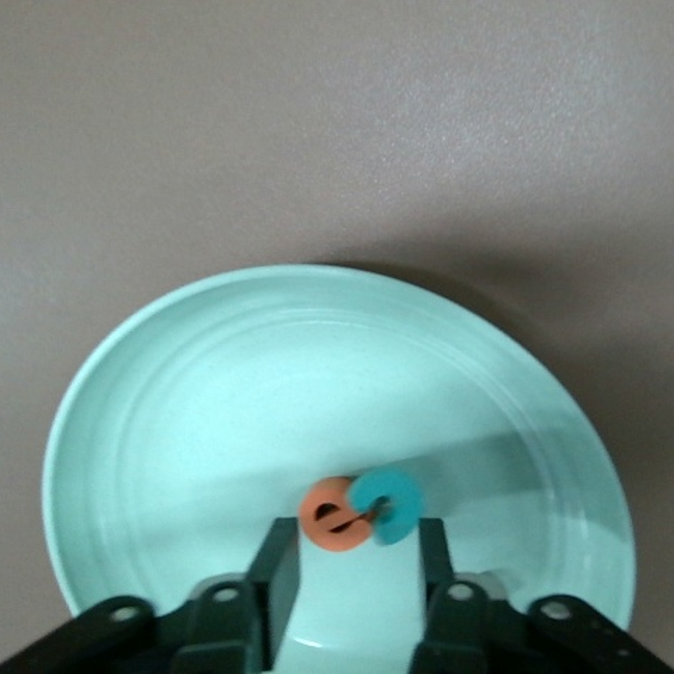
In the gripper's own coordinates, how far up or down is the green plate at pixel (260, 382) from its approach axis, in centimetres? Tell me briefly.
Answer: Move 4.7 centimeters up.
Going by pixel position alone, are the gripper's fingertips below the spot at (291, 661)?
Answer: No.
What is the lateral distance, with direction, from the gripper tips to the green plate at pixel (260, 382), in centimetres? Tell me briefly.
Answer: 3.4 centimeters left or so.
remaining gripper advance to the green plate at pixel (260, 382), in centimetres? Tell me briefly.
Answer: 2.6 centimeters from the fingertips.
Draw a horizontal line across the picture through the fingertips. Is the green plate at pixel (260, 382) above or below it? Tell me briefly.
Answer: In the picture, the green plate at pixel (260, 382) is above the fingertips.
